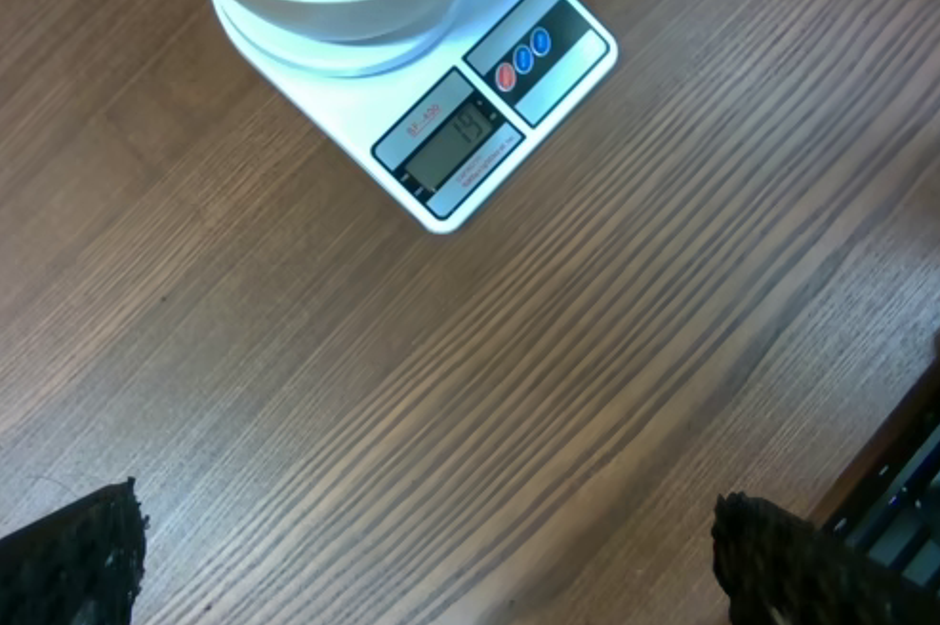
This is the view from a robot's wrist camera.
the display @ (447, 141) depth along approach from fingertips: 10 inches
